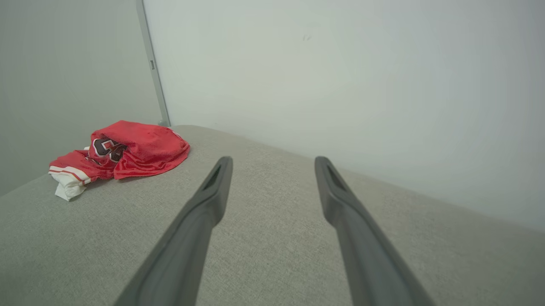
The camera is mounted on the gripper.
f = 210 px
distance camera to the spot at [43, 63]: 60 cm.
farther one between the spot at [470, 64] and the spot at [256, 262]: The spot at [470, 64].
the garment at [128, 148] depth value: 39 cm.
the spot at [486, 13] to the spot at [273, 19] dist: 45 cm.
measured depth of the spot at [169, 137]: 44 cm.
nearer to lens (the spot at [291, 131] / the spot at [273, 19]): The spot at [273, 19].
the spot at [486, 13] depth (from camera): 34 cm.
